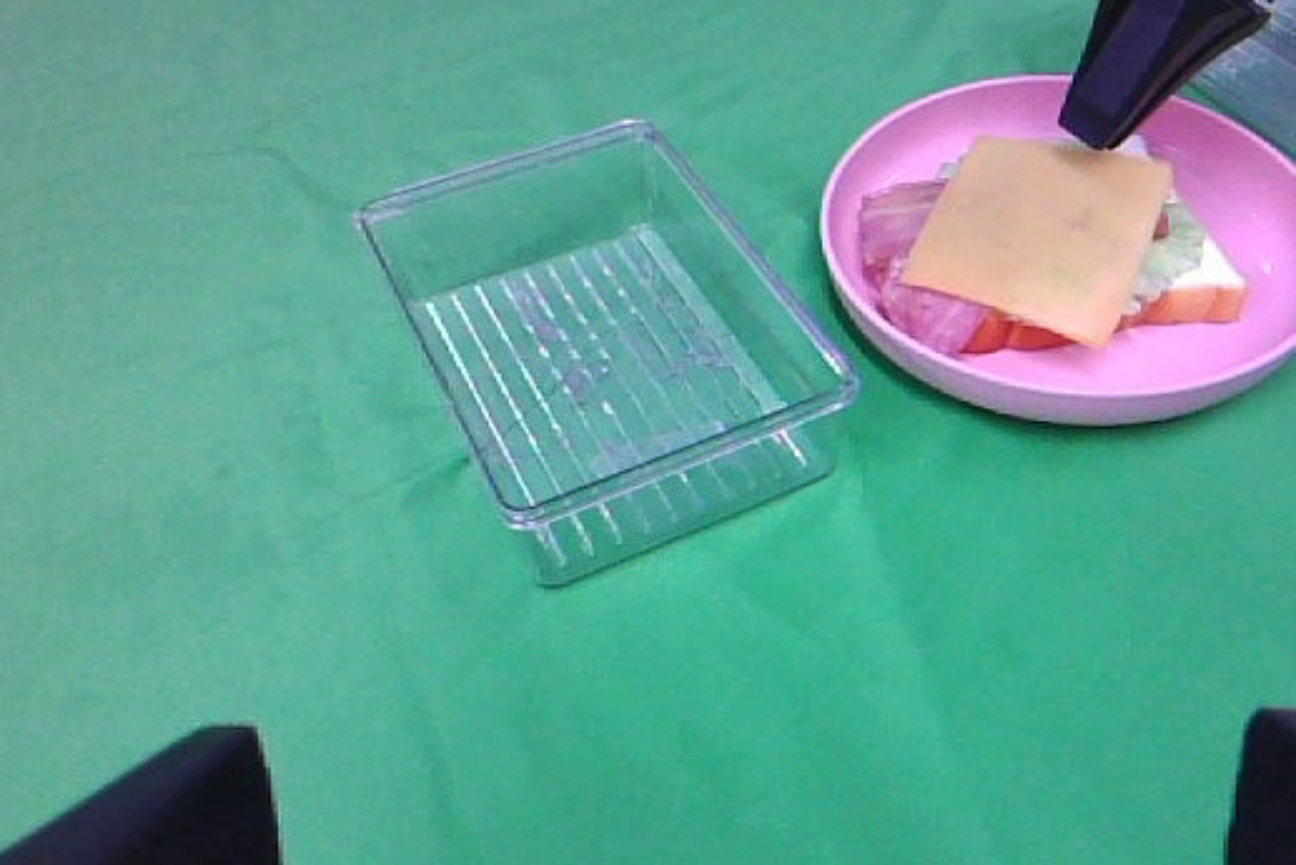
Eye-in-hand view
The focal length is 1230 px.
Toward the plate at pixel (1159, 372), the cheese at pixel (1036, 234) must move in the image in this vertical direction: down.
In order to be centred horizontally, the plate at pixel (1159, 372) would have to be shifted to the left.
